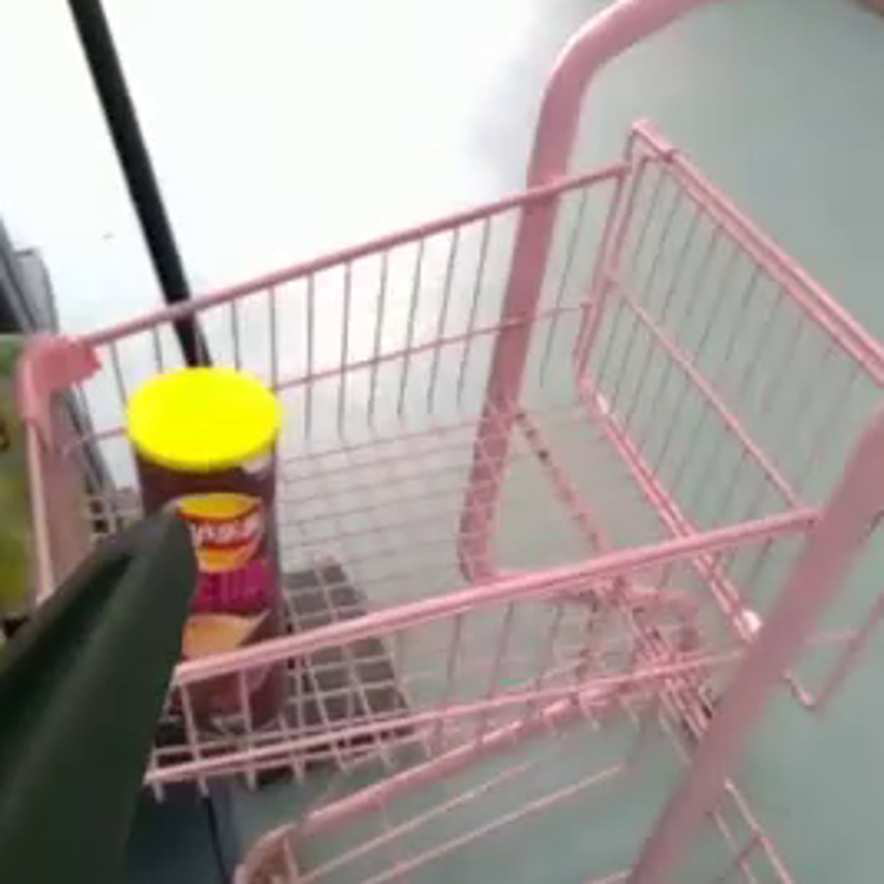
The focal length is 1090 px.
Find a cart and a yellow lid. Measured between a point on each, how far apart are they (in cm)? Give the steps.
Cart: at (455, 869), depth ~ 120.0 cm
Yellow lid: at (206, 415), depth ~ 49.5 cm
Difference across the image ~ 39.1 cm
Depth difference = 120.0 - 49.5 = 70.5 cm
Distance = sqrt(difference across the image**2 + depth difference**2) = sqrt(39.1**2 + 70.5**2) = 80.6 cm
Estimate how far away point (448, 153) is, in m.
2.325
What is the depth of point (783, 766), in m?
1.335
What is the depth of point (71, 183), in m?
2.126
